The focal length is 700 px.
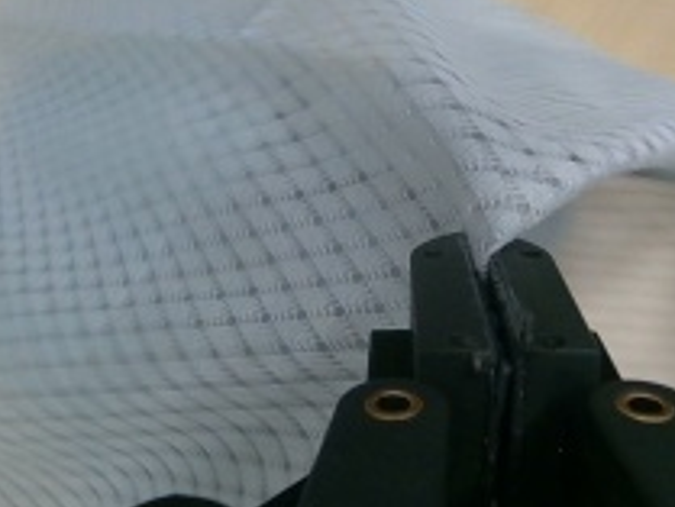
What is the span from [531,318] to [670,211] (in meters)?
0.167

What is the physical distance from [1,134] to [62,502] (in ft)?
0.444

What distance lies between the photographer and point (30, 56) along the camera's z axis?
0.276 m

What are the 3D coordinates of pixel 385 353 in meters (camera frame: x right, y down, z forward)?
(0.006, 0.013, 0.088)

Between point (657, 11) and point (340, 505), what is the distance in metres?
0.271

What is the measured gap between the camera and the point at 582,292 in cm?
21.3

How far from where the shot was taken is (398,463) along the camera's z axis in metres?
0.063

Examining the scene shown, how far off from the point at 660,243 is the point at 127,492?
17.4 centimetres

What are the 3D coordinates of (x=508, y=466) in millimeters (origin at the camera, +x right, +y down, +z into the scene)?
(20, 25, 80)

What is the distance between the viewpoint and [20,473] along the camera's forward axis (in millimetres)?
200

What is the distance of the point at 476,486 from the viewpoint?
3.16 inches

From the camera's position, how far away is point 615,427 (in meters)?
0.066

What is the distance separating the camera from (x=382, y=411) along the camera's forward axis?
0.072 metres

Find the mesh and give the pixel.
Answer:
(218,230)

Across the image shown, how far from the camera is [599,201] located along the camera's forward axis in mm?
230
